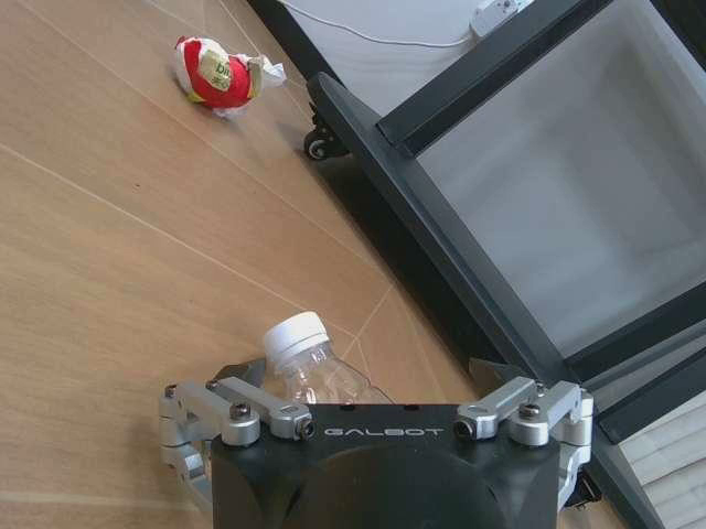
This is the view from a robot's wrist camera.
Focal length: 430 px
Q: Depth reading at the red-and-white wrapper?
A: Maybe 0.352 m.
